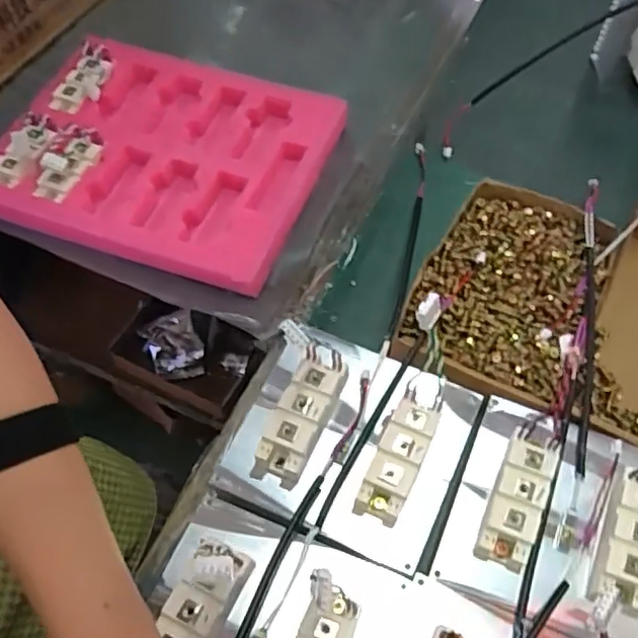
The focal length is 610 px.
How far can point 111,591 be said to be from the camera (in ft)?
0.94

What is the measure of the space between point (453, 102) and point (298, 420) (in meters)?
0.45

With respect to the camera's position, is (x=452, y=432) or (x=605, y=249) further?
(x=605, y=249)

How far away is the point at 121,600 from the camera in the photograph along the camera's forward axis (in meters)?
0.29

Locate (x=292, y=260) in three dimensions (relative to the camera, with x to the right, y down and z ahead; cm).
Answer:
(-2.5, -5.4, 61.5)

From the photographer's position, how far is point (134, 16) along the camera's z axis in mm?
924

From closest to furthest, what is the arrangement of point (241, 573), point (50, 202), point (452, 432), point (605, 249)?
point (241, 573), point (452, 432), point (605, 249), point (50, 202)

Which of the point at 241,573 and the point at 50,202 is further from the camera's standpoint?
the point at 50,202

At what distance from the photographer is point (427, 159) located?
672 millimetres

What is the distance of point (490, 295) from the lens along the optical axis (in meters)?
0.54

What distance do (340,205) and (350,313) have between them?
0.427ft

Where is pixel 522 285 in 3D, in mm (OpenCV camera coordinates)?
(182, -28, 545)

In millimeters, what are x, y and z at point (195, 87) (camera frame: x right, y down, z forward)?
(-134, -250, 729)

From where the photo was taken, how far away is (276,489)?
44.7 centimetres

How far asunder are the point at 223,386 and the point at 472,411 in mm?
590

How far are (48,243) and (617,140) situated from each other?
61.9 cm

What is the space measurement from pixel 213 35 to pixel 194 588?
76.5 centimetres

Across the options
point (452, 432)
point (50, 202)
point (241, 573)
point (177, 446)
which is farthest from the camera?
point (177, 446)

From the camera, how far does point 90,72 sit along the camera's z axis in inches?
28.97

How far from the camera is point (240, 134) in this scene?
0.66 metres

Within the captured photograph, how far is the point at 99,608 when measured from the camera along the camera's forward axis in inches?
11.04

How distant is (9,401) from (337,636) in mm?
228

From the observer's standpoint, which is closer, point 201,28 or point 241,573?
point 241,573
